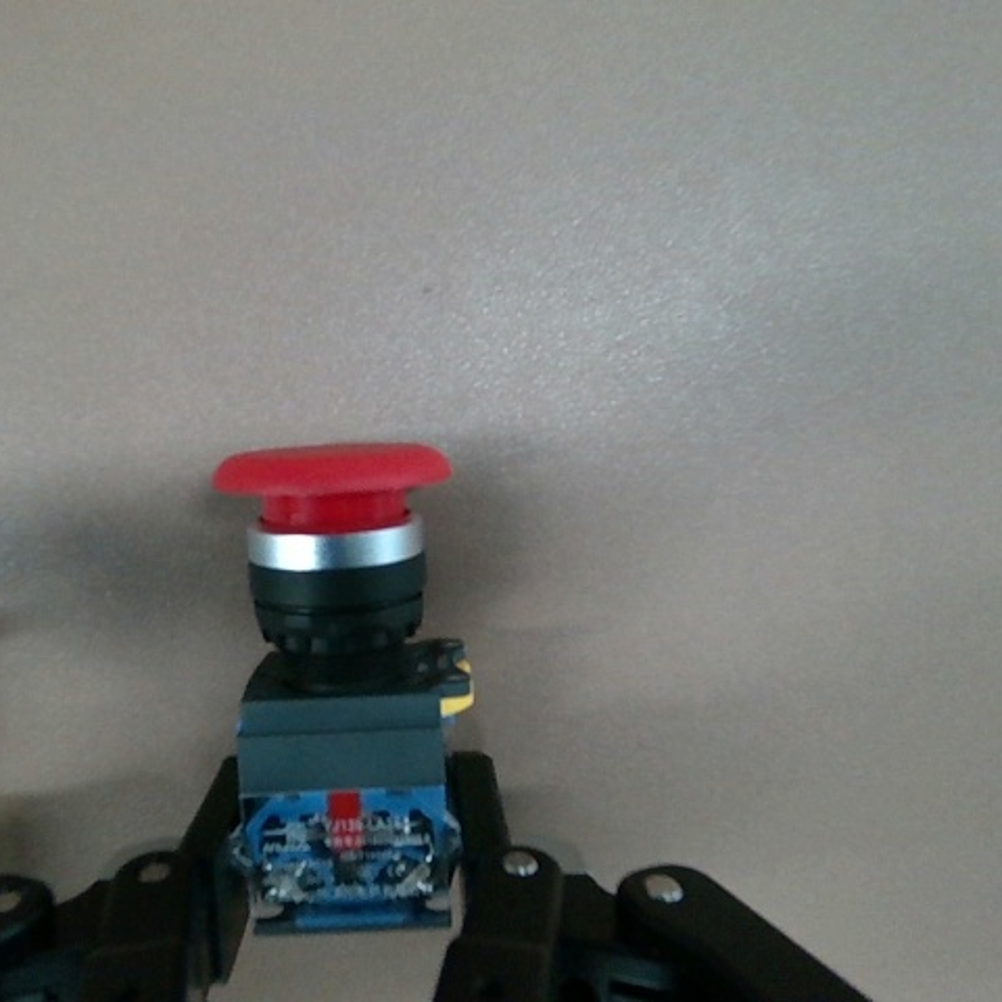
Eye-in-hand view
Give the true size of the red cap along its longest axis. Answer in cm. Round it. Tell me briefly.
Taking its longest dimension, the red cap measures about 3 cm.
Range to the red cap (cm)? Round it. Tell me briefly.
The z-distance from the camera to the red cap is 13 cm.
